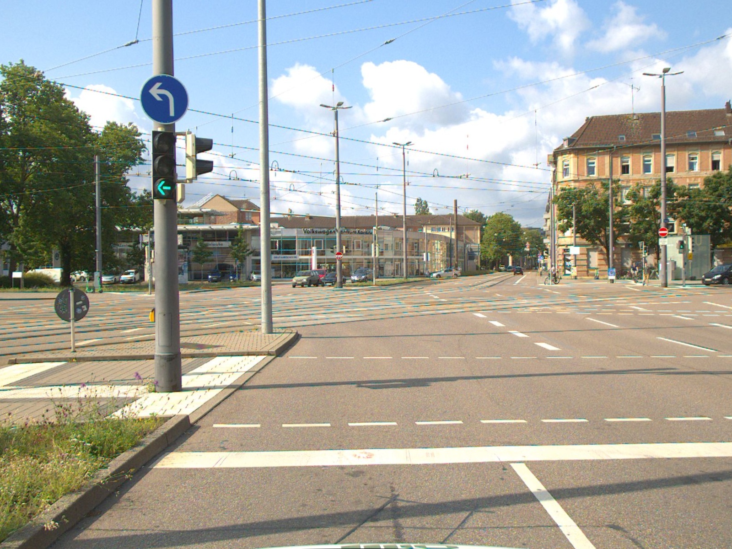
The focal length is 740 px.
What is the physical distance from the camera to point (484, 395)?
9347mm

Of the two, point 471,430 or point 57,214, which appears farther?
point 57,214

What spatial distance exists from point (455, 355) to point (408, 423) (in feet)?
20.9

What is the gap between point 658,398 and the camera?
9242 millimetres

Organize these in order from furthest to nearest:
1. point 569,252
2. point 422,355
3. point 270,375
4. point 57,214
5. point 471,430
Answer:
1. point 569,252
2. point 57,214
3. point 422,355
4. point 270,375
5. point 471,430

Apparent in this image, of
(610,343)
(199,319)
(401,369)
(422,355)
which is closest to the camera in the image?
(401,369)

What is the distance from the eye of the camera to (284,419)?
7.83 m

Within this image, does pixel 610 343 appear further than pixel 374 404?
Yes

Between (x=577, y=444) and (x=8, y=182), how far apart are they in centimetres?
6568

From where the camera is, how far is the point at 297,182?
34.0 m

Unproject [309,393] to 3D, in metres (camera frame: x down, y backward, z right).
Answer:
(1.44, -9.40, -0.72)

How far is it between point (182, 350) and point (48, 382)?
10.5ft

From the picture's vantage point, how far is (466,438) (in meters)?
6.96

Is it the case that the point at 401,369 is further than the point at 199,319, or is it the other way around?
the point at 199,319

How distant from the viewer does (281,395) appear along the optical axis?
927cm

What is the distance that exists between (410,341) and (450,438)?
31.8 feet

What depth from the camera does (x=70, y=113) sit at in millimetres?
73237

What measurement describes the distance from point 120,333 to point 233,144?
33.1 feet

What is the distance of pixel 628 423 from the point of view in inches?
305

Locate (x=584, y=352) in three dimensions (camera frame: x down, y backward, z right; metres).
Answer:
(1.48, -14.73, 4.34)

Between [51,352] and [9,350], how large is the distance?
2.04m

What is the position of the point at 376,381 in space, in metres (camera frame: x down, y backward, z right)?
(1.45, -10.52, 0.14)

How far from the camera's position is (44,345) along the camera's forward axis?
15987 millimetres
